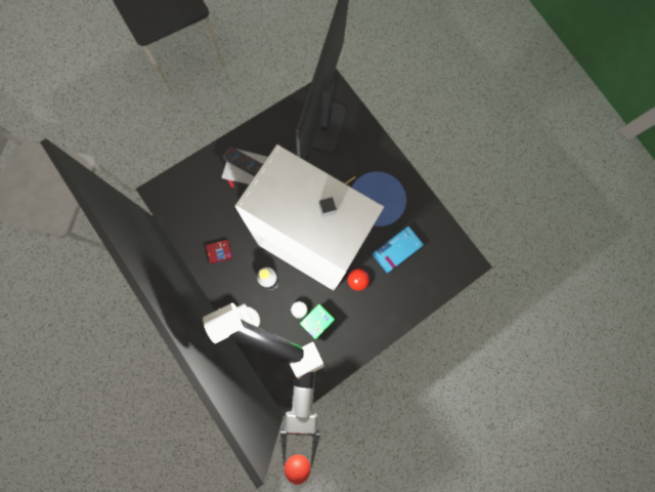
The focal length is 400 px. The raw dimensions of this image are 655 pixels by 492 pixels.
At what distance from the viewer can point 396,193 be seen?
160.8 centimetres

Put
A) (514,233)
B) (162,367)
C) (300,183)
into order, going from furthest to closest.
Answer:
(514,233)
(162,367)
(300,183)

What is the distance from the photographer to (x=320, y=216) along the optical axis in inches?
41.78

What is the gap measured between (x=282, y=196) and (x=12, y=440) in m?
2.27

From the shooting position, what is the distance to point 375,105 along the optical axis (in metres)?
2.69

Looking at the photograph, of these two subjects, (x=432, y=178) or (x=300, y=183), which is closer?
(x=300, y=183)

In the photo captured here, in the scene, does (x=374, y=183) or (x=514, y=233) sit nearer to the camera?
(x=374, y=183)

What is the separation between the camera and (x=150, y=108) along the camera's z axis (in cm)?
261.0

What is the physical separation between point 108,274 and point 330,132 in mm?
1628

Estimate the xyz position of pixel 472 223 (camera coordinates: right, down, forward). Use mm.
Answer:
(920, -140, 2550)

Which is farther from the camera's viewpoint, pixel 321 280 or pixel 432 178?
pixel 432 178

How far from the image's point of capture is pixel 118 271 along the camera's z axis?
238.9cm

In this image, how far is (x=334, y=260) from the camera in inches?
40.90

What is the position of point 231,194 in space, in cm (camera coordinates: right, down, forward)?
(-37.8, -20.4, 158.5)

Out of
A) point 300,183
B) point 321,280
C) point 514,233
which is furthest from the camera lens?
point 514,233

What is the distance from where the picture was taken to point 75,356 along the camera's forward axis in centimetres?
228.1

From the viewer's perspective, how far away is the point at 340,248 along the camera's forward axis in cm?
104.6

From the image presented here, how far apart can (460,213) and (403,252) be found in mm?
1193

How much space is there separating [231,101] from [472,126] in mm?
1609

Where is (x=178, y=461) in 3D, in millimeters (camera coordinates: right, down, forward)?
(-815, 1179, 2196)

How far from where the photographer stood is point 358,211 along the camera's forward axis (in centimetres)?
106.9

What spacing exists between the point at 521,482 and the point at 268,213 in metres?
2.23

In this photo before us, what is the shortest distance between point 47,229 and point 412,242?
68.84 inches
